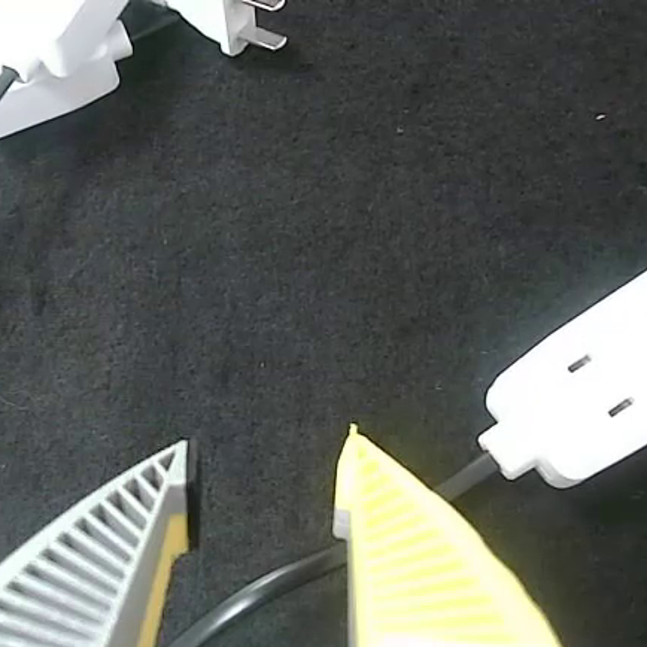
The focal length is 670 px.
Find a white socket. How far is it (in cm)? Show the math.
Position in the image: (614, 388)
Edges: (565, 324), (646, 445)
Size in pixels = √((646 - 565)² + (445 - 324)²) = 146 px
True size ≈ 2.8 cm
Distance from the camera = focal length · true size / size in pixels = 670 · 2.8 / 146 = 12.8 cm
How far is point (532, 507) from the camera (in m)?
0.14
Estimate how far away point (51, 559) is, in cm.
9.5
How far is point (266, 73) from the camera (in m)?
0.19
